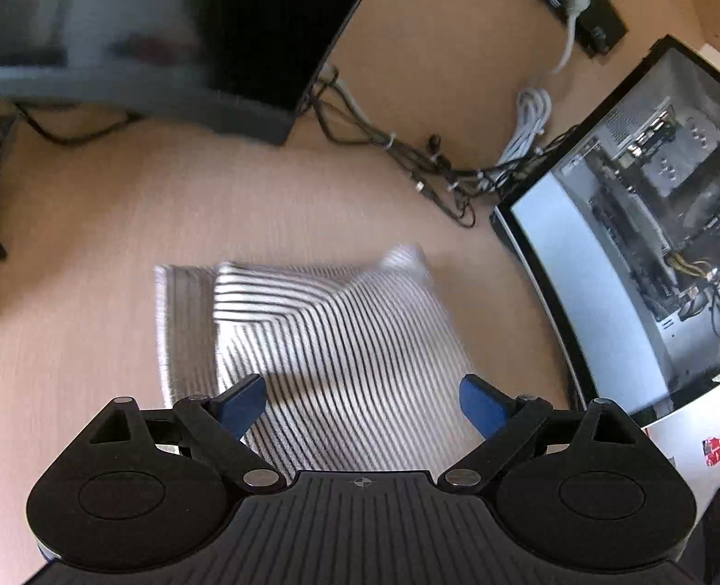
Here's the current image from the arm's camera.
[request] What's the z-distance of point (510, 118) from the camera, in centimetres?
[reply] 39.3 centimetres
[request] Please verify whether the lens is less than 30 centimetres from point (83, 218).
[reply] yes
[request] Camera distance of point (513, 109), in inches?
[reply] 14.9 inches
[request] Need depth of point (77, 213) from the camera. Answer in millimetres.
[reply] 163 millimetres
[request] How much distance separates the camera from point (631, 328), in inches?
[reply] 10.2 inches
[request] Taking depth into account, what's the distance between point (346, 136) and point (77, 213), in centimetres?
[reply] 29.3 centimetres
